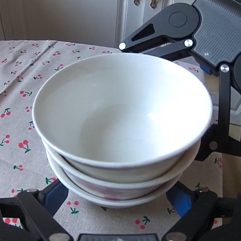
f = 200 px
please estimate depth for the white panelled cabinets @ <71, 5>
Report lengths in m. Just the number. 0.64
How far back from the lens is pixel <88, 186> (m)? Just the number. 0.10
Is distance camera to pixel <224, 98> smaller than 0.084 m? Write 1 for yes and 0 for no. 0
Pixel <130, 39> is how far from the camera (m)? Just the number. 0.18
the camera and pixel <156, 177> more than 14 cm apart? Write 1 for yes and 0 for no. 0
